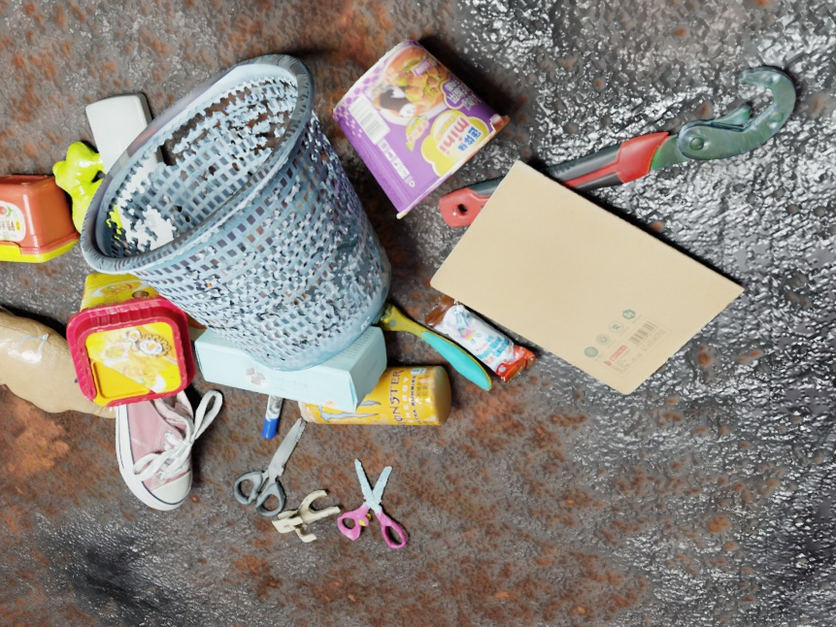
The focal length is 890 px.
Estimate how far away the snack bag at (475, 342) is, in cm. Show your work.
Endpoints: (434, 307), (523, 370)
Physical size ≈ 10.0 cm
Apparent size = sqrt((523 - 434)^2 + (370 - 307)^2) = 109 px
Distance = focal length * physical size / apparent size = 890 * 10.0 / 109 = 81.7 cm
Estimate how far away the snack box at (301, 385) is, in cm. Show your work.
Endpoints: (198, 366), (387, 364)
Physical size ≈ 18.2 cm
Apparent size = sqrt((387 - 198)^2 + (366 - 364)^2) = 189 px
Distance = focal length * physical size / apparent size = 890 * 18.2 / 189 = 85.7 cm
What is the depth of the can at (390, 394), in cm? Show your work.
Endpoints: (297, 402), (451, 402)
Physical size ≈ 15.3 cm
Apparent size = 451 - 297 = 154 px
Distance = focal length * physical size / apparent size = 890 * 15.3 / 154 = 88.4 cm
